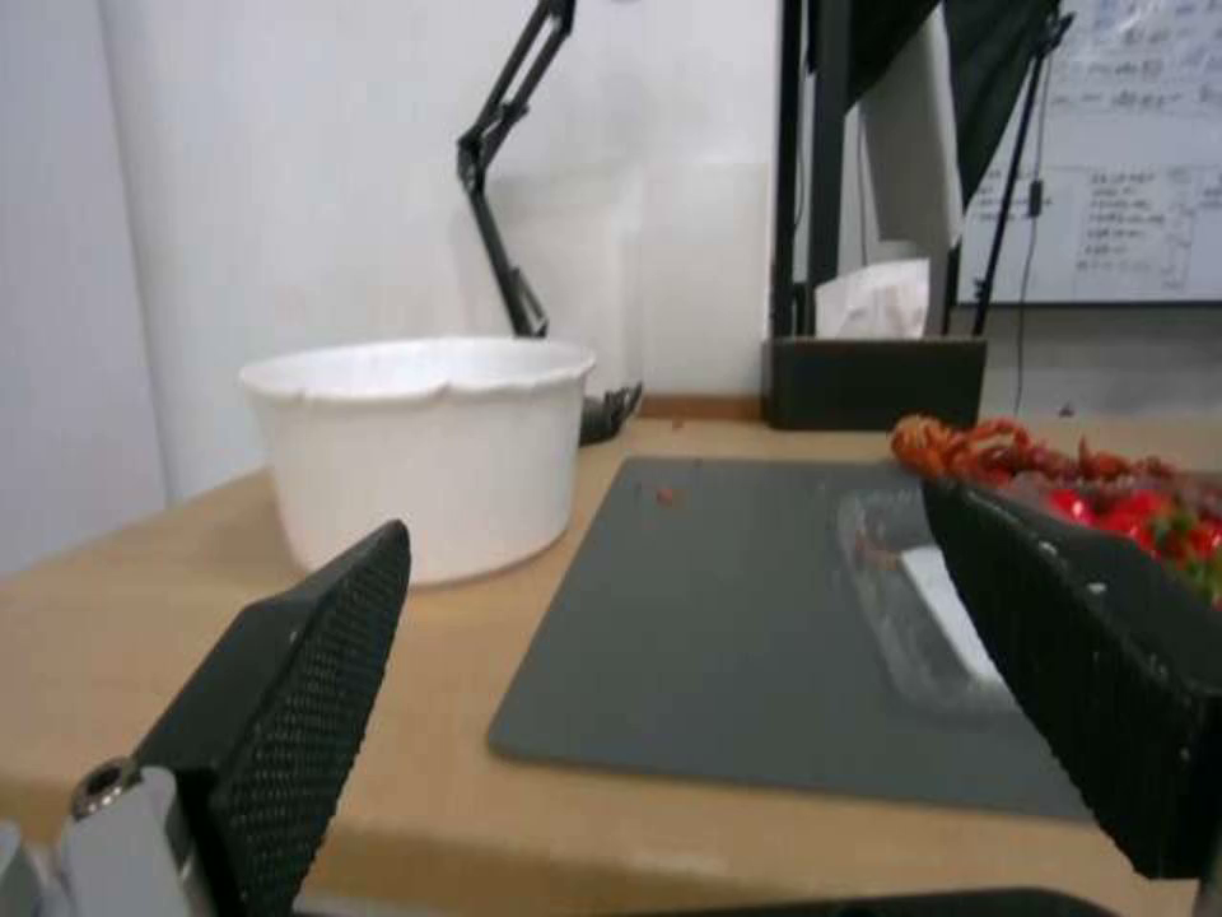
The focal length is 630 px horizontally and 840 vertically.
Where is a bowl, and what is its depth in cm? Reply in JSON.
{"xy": [443, 434], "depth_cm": 33.7}
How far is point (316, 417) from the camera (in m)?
0.338
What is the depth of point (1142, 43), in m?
2.243
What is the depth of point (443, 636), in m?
0.325
